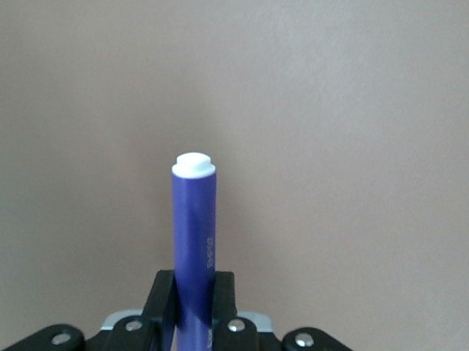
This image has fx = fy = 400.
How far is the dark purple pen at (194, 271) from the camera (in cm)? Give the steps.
Real size ≈ 1.5 cm
Edges: (174, 271), (215, 271)
Size in the image = 215 - 174 = 41 px
Depth = focal length × real size / size in the image = 400 × 1.5 / 41 = 14.6 cm
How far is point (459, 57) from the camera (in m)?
0.346
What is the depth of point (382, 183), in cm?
36.5
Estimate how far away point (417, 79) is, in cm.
35.1
